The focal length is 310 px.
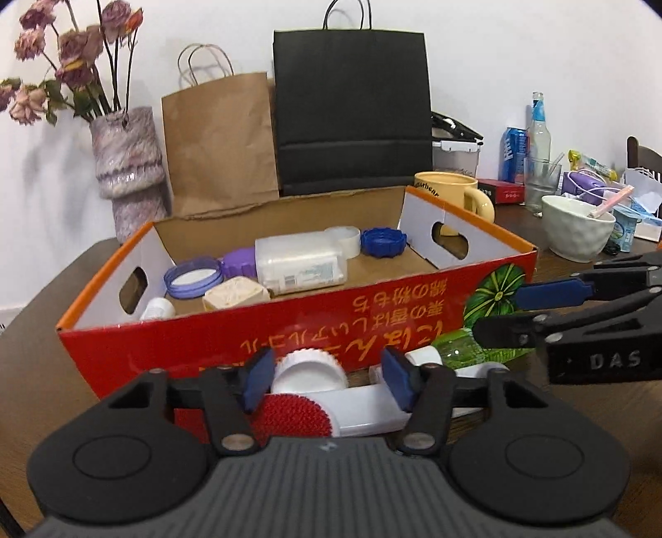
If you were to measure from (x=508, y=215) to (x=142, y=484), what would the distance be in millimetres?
602

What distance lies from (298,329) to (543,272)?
1.003 feet

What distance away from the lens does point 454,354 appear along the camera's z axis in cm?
17.1

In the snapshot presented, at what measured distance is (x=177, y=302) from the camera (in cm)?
29.4

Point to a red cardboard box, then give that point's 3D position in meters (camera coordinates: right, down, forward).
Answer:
(206,343), at (-0.066, 0.036, 0.154)

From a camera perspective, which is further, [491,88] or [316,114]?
[491,88]

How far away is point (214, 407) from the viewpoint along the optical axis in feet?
0.239

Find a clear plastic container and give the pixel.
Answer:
[299,265]

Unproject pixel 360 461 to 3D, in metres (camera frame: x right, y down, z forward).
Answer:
(0.006, 0.037, 0.053)

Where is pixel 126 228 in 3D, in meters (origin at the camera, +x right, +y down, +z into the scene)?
(-0.365, -0.086, 0.463)

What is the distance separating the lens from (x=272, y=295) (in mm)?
290

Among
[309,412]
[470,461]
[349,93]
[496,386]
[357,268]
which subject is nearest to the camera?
[470,461]

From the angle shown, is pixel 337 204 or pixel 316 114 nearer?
pixel 337 204

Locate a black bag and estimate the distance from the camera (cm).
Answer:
(352, 116), 44.2 cm

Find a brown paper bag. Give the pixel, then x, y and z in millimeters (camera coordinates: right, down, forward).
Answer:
(219, 140), at (-189, -232, 468)

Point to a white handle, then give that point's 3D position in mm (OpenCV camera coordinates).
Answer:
[369, 409], at (20, 68, 146)

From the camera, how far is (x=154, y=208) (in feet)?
1.597

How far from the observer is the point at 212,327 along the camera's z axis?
0.151 m

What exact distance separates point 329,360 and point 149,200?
48.3 cm

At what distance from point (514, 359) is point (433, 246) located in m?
0.167

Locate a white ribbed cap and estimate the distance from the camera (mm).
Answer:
(308, 372), 158 mm

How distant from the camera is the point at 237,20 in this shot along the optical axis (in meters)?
0.416

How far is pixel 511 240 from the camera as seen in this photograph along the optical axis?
21.4 centimetres
